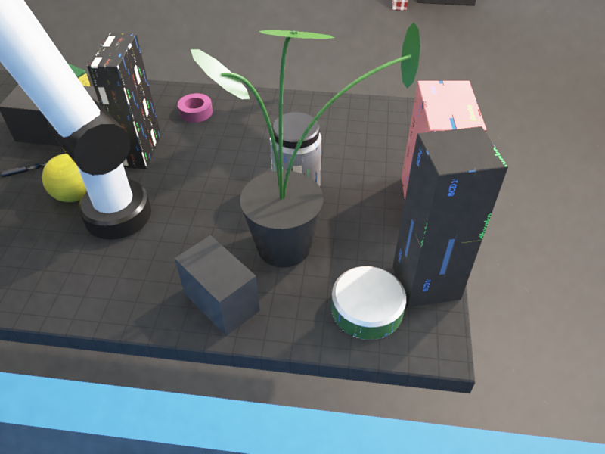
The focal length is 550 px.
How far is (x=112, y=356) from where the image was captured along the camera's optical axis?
1.331 meters

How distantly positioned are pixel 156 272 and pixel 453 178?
38.8cm

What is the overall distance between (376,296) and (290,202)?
149 mm

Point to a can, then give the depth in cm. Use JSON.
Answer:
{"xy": [367, 303], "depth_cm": 62.4}

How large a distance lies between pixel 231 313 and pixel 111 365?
2.713 feet

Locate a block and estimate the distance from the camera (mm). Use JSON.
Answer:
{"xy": [218, 284], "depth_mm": 601}

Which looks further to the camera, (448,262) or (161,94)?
(161,94)

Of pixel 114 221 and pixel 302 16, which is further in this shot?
pixel 302 16

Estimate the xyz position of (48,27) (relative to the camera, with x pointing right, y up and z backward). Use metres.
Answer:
(-1.113, 0.874, -2.424)

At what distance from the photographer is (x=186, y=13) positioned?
2.507m

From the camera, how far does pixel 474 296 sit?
4.735 ft

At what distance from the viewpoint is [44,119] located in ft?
2.733

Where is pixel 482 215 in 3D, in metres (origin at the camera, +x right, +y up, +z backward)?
(0.181, 0.012, -0.557)

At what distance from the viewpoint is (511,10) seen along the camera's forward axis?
8.236ft

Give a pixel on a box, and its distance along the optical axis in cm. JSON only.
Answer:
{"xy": [446, 213], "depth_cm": 54.5}

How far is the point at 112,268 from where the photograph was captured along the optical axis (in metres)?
0.703

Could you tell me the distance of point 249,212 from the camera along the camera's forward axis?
0.645 metres

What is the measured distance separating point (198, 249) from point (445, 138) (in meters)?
0.298

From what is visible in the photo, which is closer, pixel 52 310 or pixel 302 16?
pixel 52 310

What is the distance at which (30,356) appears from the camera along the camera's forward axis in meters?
1.333
